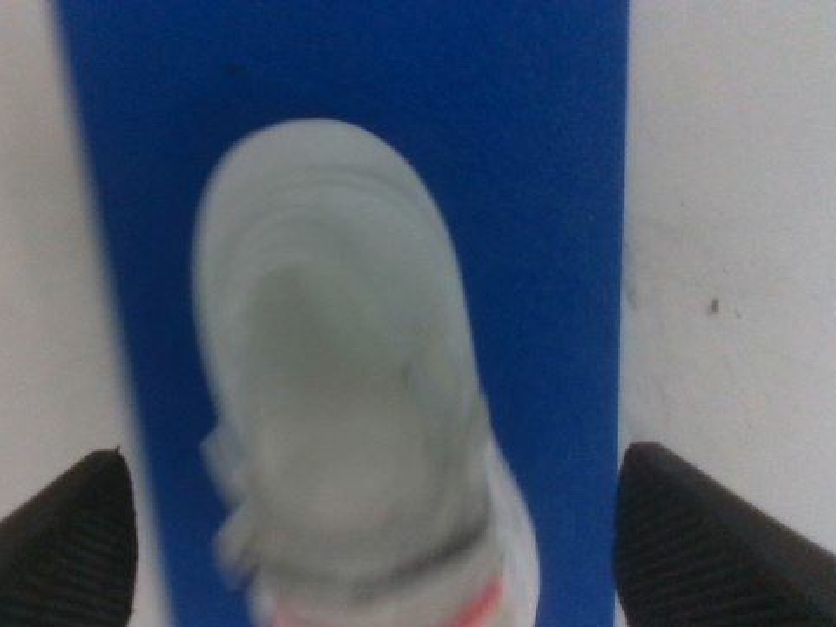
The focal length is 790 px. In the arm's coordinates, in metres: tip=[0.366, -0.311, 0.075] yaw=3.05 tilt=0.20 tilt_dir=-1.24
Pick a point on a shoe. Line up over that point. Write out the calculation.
Shoe: at (375, 537)
Spot straight below the gripper: (388, 427)
Error right in the image ~ -0.004 m
Error up in the image ~ -0.022 m
Image right, in the arm's axes = (cos(yaw), sin(yaw)) = (cos(3.05), sin(3.05)) = (-0.996, 0.091)
Image up, in the arm's axes = (-sin(yaw), cos(yaw)) = (-0.091, -0.996)
Move = error right * image right + error up * image up = -0.004 * (-0.996, 0.091) + (-0.022) * (-0.091, -0.996) = (0.006, 0.022) m
Goal = tip + move = (0.366, -0.311) + (0.006, 0.022) = (0.372, -0.289) m
Distance to move = sqrt(0.006**2 + 0.022**2) = 0.023 m
Lined up already (within 0.02 m)? 0.023 >= 0.02, so no
